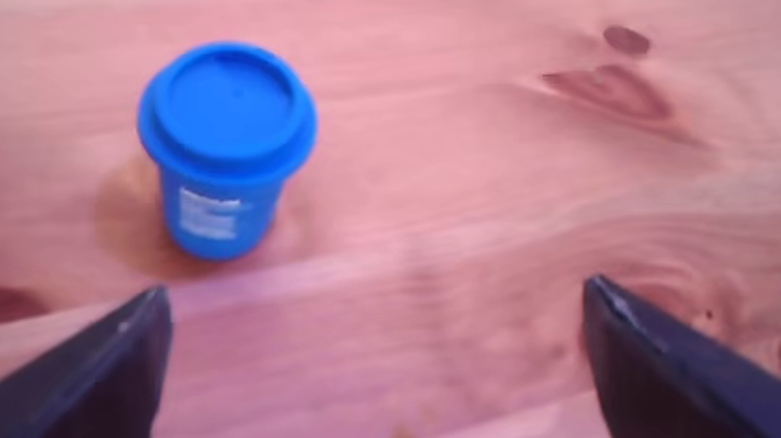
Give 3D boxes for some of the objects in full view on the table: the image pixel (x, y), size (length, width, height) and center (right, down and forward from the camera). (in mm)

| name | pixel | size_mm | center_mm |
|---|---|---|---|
| blue plastic container | [224, 125] | [33, 32, 42] | [-36, -10, 181] |

